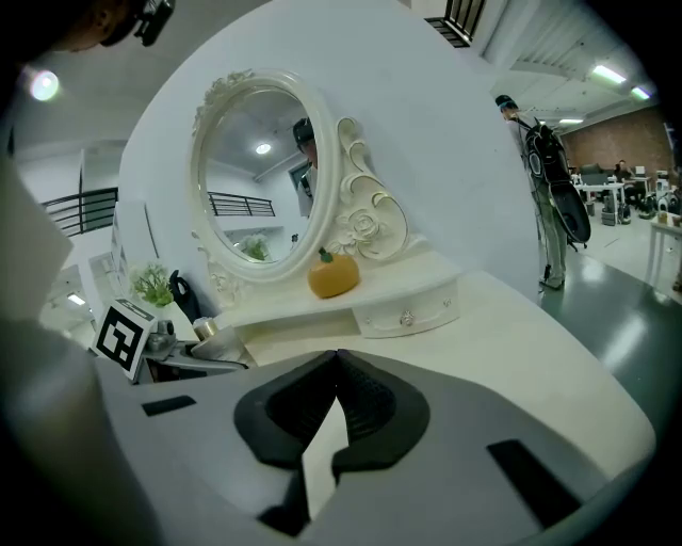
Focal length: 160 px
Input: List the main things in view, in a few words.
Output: Vanity table, oval mirror, orange pumpkin-like object, plant, black-and-white marker, gripper, people
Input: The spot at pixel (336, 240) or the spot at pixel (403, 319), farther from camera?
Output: The spot at pixel (336, 240) is more distant.
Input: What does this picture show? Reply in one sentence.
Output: A gripper faces a cream-coloured vanity table with an ornate oval mirror and an orange pumpkin-like object on its shelf, in a large indoor space with people in the background.
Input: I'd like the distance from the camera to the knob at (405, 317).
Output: 22.1 cm.
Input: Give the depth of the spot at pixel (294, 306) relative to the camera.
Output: Around 31.7 cm.
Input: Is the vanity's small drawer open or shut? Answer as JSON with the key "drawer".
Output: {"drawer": "shut"}
